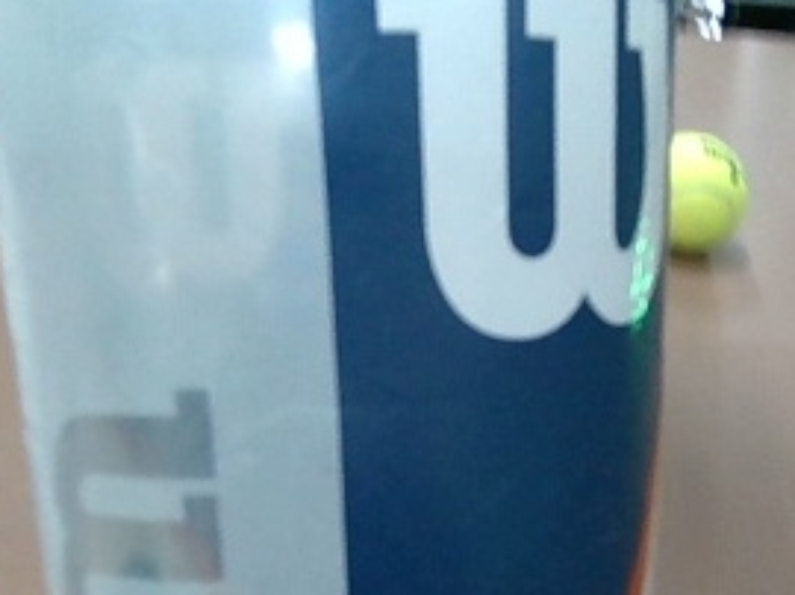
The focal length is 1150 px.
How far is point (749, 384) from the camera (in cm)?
57.0
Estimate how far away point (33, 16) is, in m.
0.081
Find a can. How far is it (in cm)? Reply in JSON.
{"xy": [334, 440], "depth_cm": 8.4}
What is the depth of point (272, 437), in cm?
8.4
